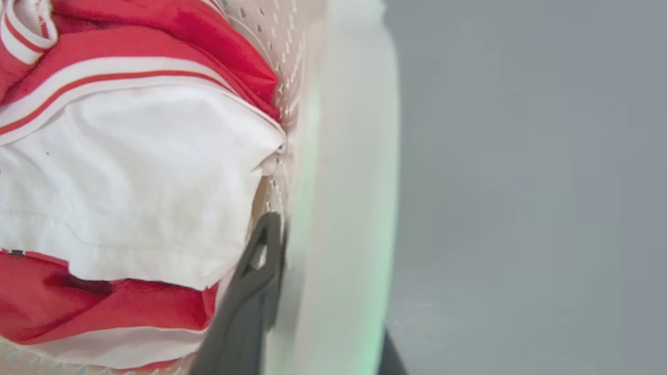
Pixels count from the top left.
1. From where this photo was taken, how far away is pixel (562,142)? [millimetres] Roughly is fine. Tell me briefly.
243 mm from the camera.
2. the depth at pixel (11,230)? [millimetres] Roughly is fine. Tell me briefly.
Close to 161 mm.
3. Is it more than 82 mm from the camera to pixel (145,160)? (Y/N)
Y
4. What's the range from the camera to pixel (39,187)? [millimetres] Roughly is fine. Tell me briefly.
About 164 mm from the camera.
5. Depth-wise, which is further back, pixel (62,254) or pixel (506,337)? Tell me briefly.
The more distant is pixel (506,337).
